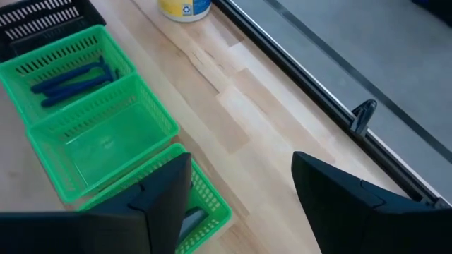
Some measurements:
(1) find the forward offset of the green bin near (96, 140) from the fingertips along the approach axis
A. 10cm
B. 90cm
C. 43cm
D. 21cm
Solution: D.
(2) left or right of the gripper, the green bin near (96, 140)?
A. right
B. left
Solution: B.
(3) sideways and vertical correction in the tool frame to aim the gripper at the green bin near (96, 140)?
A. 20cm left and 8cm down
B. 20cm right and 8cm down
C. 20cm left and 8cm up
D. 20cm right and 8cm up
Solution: A.
